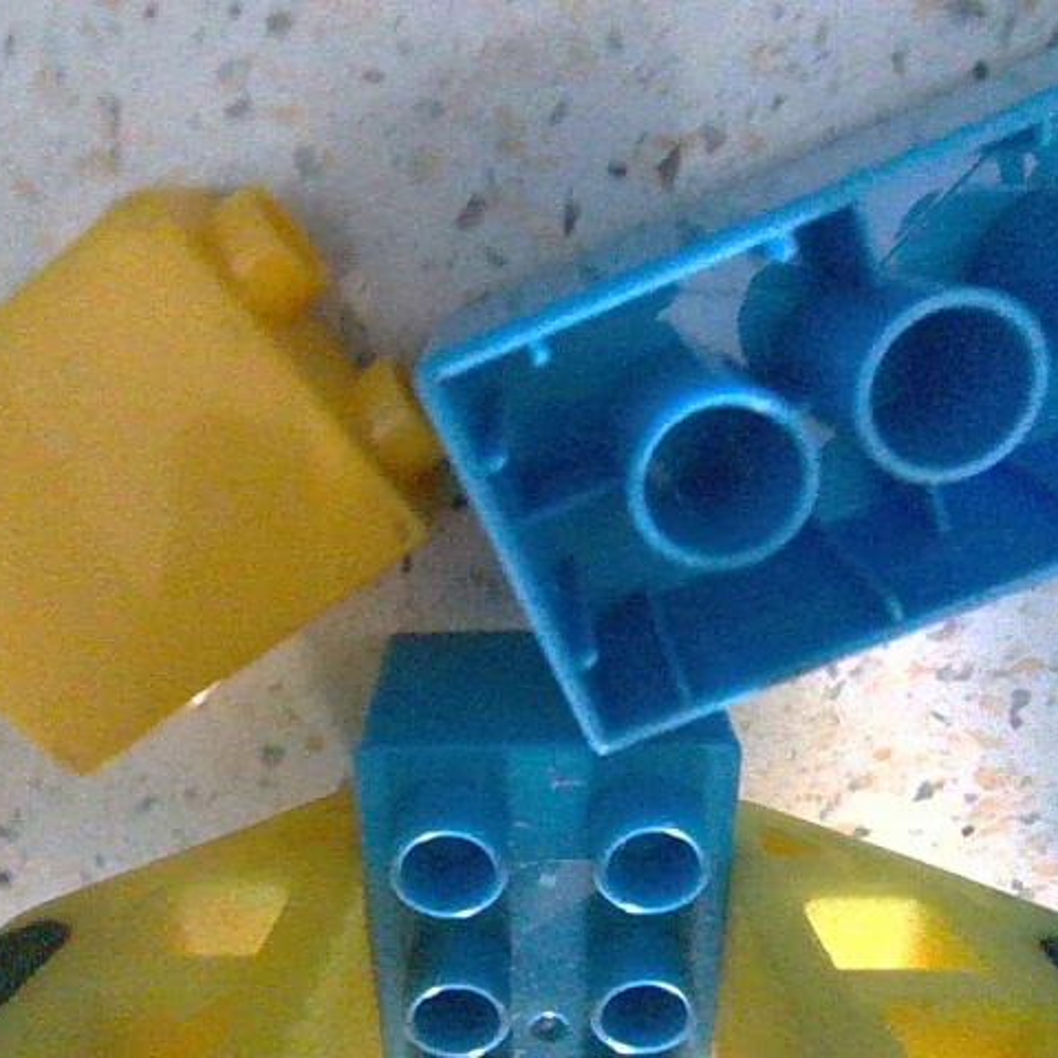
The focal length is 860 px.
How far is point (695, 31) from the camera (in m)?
0.067
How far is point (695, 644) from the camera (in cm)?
6.6
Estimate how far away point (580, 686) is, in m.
0.061
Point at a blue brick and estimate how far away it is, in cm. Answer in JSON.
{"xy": [549, 772], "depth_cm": 7.1}
